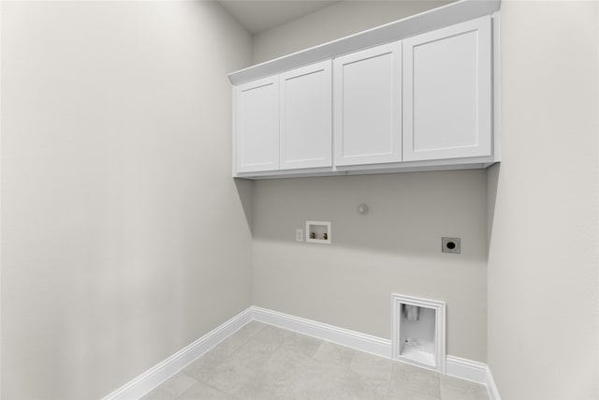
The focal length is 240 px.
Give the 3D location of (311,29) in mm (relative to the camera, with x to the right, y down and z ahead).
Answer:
(105, -1523, 2109)

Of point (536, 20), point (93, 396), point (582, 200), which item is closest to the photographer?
point (582, 200)

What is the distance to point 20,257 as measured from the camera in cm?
101

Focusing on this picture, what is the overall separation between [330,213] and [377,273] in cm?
60

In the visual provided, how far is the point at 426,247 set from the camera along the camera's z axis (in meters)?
1.70

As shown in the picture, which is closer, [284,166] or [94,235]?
[94,235]

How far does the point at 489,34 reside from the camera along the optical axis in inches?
50.3

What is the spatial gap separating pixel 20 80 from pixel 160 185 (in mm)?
745

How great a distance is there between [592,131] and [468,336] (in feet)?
4.99

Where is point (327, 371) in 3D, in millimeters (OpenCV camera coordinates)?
(193, 1197, 1649)

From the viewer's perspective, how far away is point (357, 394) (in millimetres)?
1449

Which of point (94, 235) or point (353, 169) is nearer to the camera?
point (94, 235)

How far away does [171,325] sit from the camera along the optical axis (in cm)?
164

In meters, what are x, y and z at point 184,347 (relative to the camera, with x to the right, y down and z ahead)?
(-0.83, 1.07, 1.72)

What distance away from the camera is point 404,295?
5.74 feet

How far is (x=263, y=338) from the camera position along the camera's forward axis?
204 centimetres

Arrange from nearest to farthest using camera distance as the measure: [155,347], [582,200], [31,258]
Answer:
[582,200] < [31,258] < [155,347]

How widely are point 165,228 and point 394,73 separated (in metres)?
1.81

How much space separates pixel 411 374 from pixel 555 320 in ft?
3.90

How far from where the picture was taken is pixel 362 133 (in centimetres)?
161

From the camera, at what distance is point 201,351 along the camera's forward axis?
6.00ft

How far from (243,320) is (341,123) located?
1.96 metres

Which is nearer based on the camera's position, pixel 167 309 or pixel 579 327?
pixel 579 327
